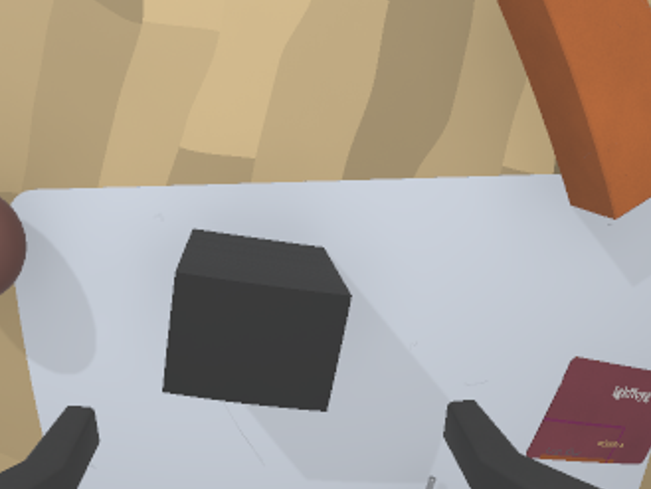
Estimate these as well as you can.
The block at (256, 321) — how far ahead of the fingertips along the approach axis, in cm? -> 3.5
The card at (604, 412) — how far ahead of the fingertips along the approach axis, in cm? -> 9.3
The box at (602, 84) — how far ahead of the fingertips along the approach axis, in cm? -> 6.0
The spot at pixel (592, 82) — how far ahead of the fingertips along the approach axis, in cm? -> 6.0
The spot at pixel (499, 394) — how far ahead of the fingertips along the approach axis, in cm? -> 9.2
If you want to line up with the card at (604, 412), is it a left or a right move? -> right
